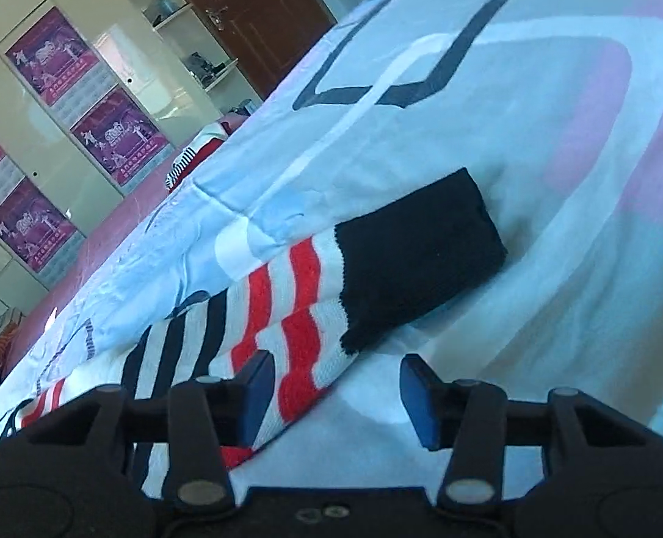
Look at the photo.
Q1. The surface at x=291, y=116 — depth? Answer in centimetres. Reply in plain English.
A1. The surface at x=291, y=116 is at a depth of 39 centimetres.

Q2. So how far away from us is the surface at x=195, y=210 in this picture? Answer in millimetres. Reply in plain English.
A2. The distance from the camera to the surface at x=195, y=210 is 381 millimetres.

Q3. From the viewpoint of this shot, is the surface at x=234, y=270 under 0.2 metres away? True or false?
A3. false

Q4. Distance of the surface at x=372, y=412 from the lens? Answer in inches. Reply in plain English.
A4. The depth of the surface at x=372, y=412 is 6 inches.

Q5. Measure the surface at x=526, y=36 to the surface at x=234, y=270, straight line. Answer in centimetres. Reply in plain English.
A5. In the real scene, the surface at x=526, y=36 and the surface at x=234, y=270 are separated by 22 centimetres, point to point.

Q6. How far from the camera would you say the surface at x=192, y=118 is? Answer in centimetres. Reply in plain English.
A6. The surface at x=192, y=118 has a depth from the camera of 249 centimetres.

